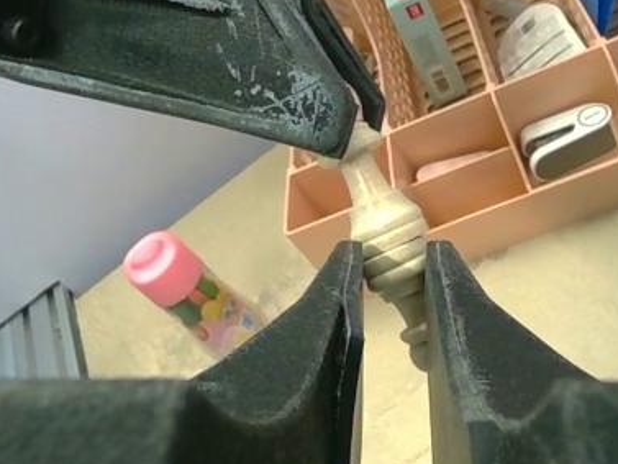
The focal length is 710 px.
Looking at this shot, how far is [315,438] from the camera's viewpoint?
0.062m

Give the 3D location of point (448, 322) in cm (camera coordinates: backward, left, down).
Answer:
(-9.7, -1.9, 1.2)

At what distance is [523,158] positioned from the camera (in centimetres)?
48.7

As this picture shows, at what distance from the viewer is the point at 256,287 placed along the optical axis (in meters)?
0.617

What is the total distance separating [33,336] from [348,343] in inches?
27.52

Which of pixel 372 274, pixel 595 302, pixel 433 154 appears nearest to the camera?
pixel 372 274

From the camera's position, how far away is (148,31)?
0.150 m

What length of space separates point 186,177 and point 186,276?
11.38 inches

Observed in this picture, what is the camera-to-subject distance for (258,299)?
607 mm

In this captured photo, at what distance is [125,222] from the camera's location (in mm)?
768

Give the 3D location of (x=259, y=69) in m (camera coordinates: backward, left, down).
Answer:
(-0.144, 0.010, -0.033)

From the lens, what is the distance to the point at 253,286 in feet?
2.037

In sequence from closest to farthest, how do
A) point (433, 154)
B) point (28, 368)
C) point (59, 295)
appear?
point (433, 154) < point (28, 368) < point (59, 295)

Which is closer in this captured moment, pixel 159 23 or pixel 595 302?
pixel 159 23

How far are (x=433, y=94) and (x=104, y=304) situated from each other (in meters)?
0.374

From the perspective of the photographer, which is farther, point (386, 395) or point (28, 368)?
point (28, 368)

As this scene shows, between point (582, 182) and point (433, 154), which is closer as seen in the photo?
point (582, 182)

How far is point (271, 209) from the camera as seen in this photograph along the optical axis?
0.678 meters

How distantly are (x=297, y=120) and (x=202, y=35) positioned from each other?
0.026 m

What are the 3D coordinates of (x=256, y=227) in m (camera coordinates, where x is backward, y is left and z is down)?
(-0.673, 0.046, -0.006)

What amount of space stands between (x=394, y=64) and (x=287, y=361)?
571 millimetres

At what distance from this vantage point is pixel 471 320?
9.8 centimetres

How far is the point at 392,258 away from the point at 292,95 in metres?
0.038
